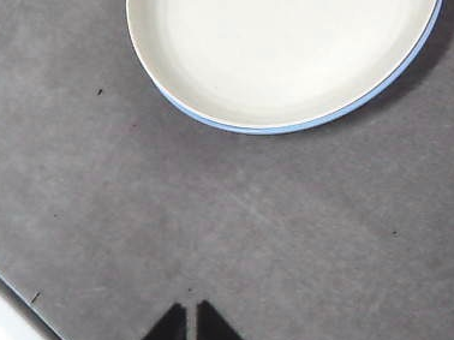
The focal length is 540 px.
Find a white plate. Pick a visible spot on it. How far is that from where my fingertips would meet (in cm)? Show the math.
Where the fingertips would meet: pixel (192, 320), depth ≈ 12.3 cm
White plate: pixel (276, 15), depth ≈ 36.8 cm
Forward = object depth − fingertip depth = 36.8 − 12.3 = 24.5 cm
Right of the fingertips ≈ 5.9 cm
Down from the fingertips ≈ -14.9 cm
Distance = √(forward² + right² + down²) = √(24.5² + 5.9² + (-14.9)²) = 29.3 cm
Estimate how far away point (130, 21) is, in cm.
38.5
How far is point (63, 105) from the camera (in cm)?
41.7
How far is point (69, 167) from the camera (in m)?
0.400
